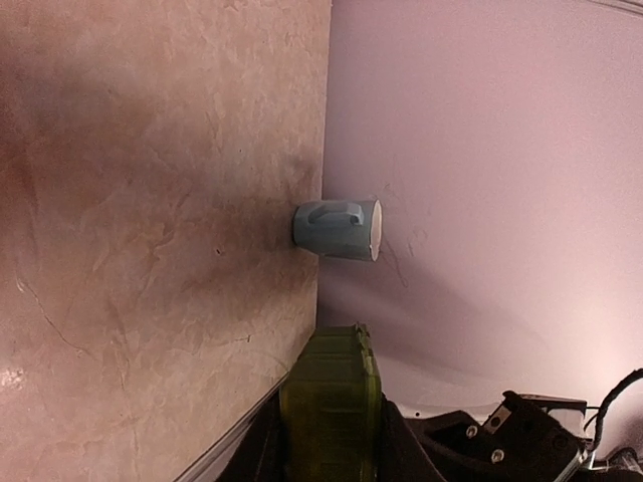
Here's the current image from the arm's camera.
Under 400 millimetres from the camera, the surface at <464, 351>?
no
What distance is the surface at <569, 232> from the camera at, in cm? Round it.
Approximately 54 centimetres.
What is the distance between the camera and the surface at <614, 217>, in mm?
It's 510 millimetres away.
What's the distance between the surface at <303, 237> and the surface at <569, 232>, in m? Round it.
Close to 0.48 metres.
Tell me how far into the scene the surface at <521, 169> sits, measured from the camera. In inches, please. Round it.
Close to 22 inches.
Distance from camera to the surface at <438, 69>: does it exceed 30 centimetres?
yes
